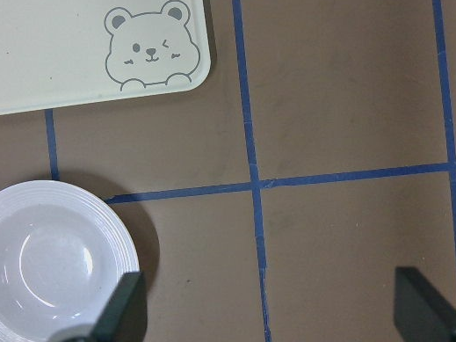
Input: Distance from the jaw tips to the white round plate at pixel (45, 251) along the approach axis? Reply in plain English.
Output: The along-axis distance from the fingertips to the white round plate at pixel (45, 251) works out to 32.9 centimeters.
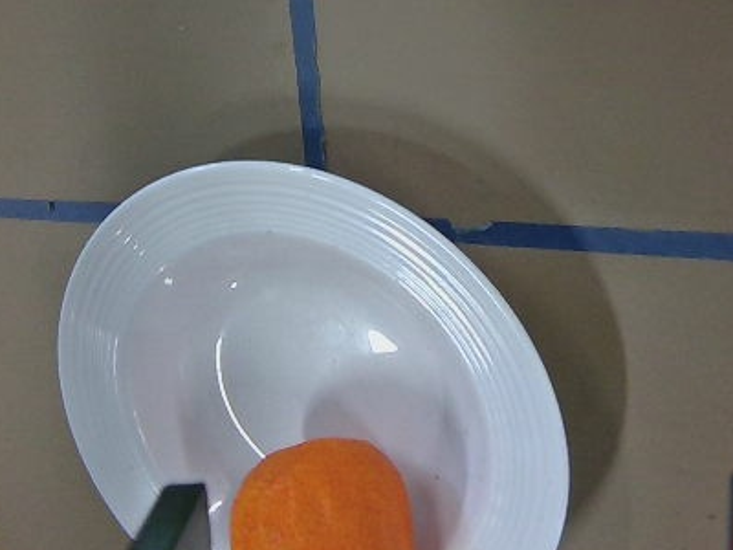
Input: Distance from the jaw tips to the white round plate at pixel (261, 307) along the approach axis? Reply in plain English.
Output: The along-axis distance from the fingertips to the white round plate at pixel (261, 307) works out to 19.4 centimeters.
